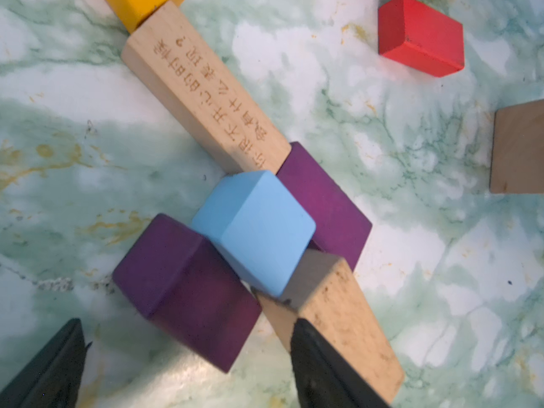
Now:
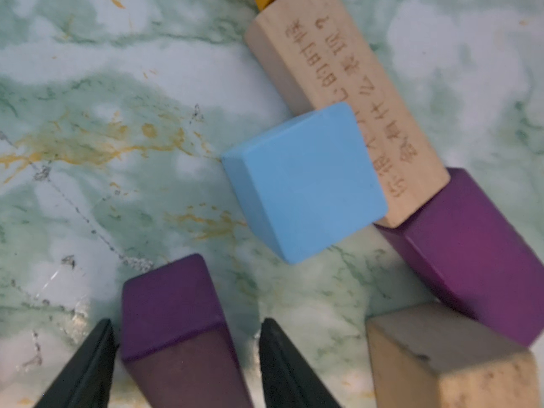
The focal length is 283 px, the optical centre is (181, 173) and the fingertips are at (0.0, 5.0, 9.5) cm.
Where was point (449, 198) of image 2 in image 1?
[293, 164]
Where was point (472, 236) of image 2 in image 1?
[312, 188]
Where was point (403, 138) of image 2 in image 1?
[256, 123]
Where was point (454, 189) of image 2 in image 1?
[294, 156]
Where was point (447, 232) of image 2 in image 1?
[297, 189]
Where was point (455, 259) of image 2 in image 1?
[305, 207]
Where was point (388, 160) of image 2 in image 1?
[249, 141]
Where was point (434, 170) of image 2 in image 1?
[280, 144]
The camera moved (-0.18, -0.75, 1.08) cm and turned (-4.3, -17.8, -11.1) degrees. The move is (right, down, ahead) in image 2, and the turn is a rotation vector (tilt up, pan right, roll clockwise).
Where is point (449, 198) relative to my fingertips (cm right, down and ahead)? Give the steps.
In image 1: (293, 164)
Lens distortion: small
Without the rotation = (293, 164) rotated by (4.3, 17.8, 11.1) degrees = (415, 175)
Parallax in x = 415 - 449 = -34 px
Pixels from centre = 415 - 181 = 234 px
Depth = (focal length * move right - pixels from centre * move ahead) / parallax = (283 * (-0.18) - 234 * 1.08) / (-34) = (-50.94 - 252.72) / (-34) = -303.66 / (-34) = 8.9 cm
Right of the camera = (x - centre x) * depth / focal length = (449 - 181) * 8.9 / 283 = 8.4 cm
Down from the camera = (y - centre y) * depth / focal length = (198 - 173) * 8.9 / 283 = 0.8 cm
From the fingertips = (right, down, depth) - fingertips = (8.4, 0.8, 8.9) - (0.0, 5.0, 9.5) = (8.4, -4.2, -0.6) cm
Between the fingers? no
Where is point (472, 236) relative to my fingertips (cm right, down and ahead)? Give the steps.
In image 1: (312, 188)
Lens distortion: small
Without the rotation = (312, 188) rotated by (4.3, 17.8, 11.1) degrees = (435, 208)
Parallax in x = 435 - 472 = -37 px
Pixels from centre = 435 - 181 = 254 px
Depth = (focal length * move right - pixels from centre * move ahead) / parallax = (283 * (-0.18) - 254 * 1.08) / (-37) = (-50.94 - 274.32) / (-37) = -325.26 / (-37) = 8.8 cm
Right of the camera = (x - centre x) * depth / focal length = (472 - 181) * 8.8 / 283 = 9.0 cm
Down from the camera = (y - centre y) * depth / focal length = (236 - 173) * 8.8 / 283 = 2.0 cm
From the fingertips = (right, down, depth) - fingertips = (9.0, 2.0, 8.8) - (0.0, 5.0, 9.5) = (9.0, -3.0, -0.7) cm
Between the fingers? no
